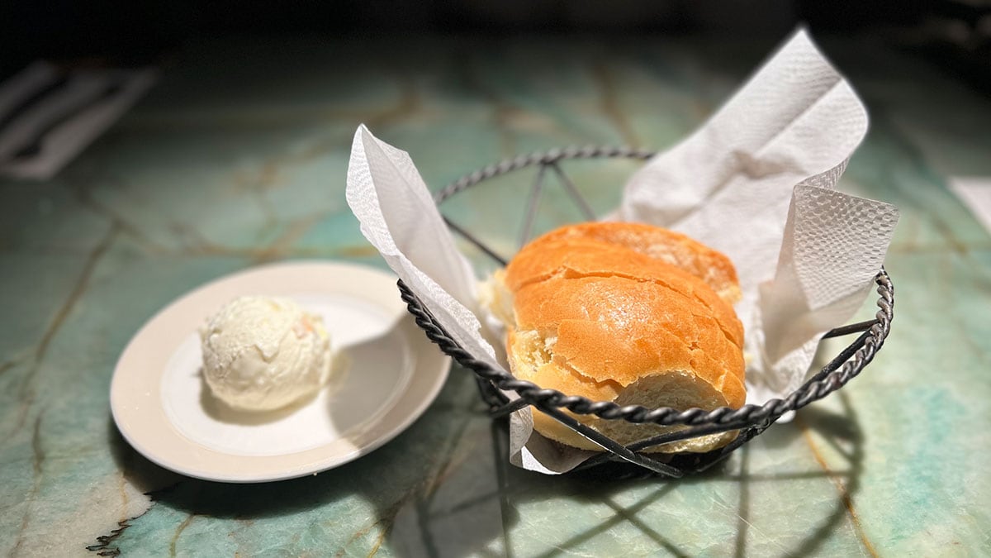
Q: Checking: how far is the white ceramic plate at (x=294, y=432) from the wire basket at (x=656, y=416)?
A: 17.4cm
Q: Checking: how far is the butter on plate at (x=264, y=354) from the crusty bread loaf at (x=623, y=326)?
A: 16.5cm
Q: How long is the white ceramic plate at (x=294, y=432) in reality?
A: 15.5cm
